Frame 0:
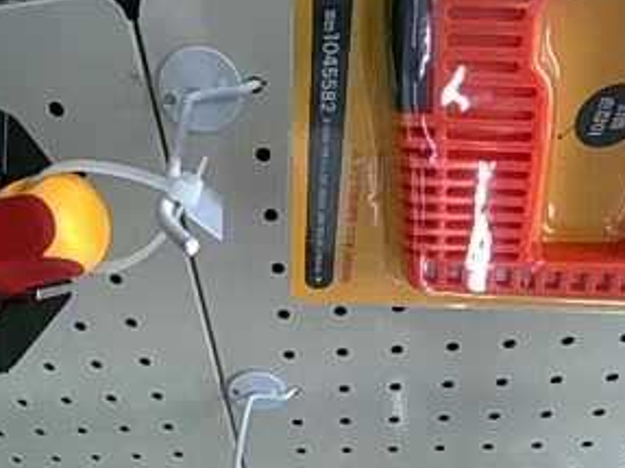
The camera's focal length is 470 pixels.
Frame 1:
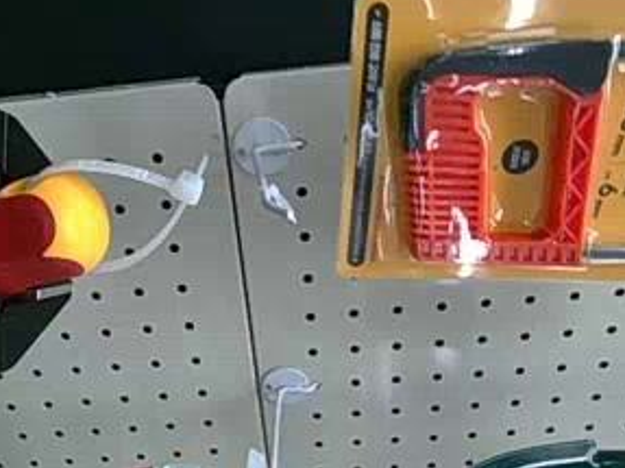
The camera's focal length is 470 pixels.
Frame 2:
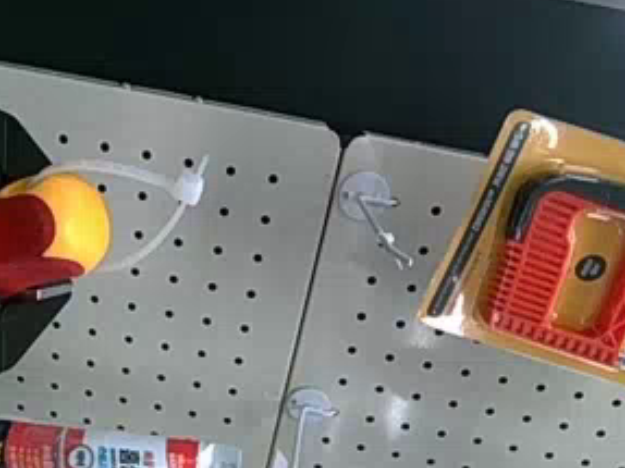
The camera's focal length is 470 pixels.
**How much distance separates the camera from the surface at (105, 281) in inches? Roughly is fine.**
13 in

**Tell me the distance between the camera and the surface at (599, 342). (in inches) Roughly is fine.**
10 in

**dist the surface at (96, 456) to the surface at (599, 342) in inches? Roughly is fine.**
11 in

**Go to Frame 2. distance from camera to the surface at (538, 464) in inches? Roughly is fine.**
16 in

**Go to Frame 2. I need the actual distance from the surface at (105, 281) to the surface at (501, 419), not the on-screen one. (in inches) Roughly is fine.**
13 in

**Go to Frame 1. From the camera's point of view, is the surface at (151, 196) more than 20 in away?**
no

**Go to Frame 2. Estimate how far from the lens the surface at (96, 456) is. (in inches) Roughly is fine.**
10 in

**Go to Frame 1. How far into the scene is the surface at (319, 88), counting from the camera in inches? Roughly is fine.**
10 in

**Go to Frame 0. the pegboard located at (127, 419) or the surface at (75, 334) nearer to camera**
the surface at (75, 334)

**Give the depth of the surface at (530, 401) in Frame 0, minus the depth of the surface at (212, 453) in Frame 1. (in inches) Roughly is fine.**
-3 in

